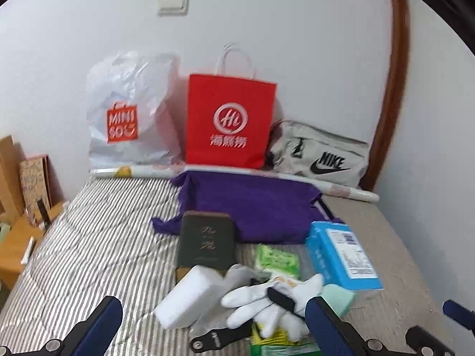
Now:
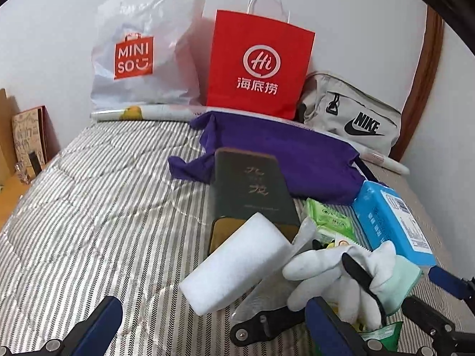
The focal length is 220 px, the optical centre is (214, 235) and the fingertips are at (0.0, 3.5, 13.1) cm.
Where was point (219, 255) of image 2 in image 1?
[174, 292]
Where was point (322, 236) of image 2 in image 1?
[265, 274]
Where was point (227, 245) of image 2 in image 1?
[179, 286]
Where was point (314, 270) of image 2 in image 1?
[244, 301]
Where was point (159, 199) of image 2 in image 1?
[144, 250]
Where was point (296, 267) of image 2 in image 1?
[229, 298]
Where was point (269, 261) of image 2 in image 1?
[206, 296]
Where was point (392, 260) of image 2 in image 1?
[316, 289]
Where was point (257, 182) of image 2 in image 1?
[208, 240]
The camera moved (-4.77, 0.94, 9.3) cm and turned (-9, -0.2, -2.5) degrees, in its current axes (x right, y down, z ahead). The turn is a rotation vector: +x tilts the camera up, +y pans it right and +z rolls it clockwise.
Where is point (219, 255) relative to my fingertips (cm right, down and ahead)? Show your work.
In image 1: (174, 292)
Lens distortion: small
With the camera's turn undone = (174, 292) rotated by (9, 0.2, 2.5) degrees = (174, 255)
Disparity in x = 174 - 219 = -45 px
Pixels from centre = 174 - 214 = -40 px
Depth = (focal length * move right - pixels from centre * move ahead) / disparity = (220 * (-4.77) - (-40) * 9.3) / (-45) = (-1049.4 - (-372)) / (-45) = -677.4 / (-45) = 15.1 cm
Right of the camera = (x - centre x) * depth / focal length = (219 - 214) * 15.1 / 220 = 0.3 cm
Down from the camera = (y - centre y) * depth / focal length = (255 - 235) * 15.1 / 220 = 1.4 cm
From the fingertips = (right, down, depth) - fingertips = (0.3, 1.4, 15.1) - (0.0, 3.5, 13.1) = (0.3, -2.1, 2.0) cm
Would closing now pinch that exact spot? no
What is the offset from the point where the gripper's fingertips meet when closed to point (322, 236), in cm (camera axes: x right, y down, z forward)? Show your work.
In image 1: (265, 274)
Lens distortion: too large to triangulate
Depth: about 23.7 cm
Right of the camera: about 12.7 cm
Down from the camera: about 0.1 cm
From the fingertips = (right, down, depth) - fingertips = (12.7, 0.1, 23.7) - (0.0, 3.5, 13.1) = (12.7, -3.4, 10.6) cm
Would closing now pinch that exact spot? no
